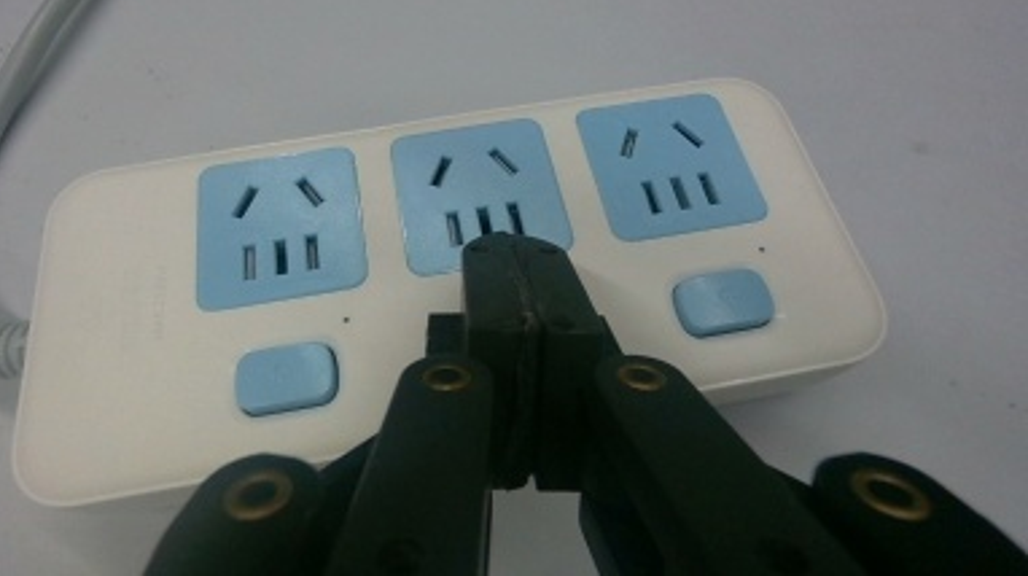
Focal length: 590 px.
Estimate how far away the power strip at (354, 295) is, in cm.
11.8
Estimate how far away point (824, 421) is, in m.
0.131
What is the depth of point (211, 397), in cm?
10.6
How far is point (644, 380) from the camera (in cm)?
7.1
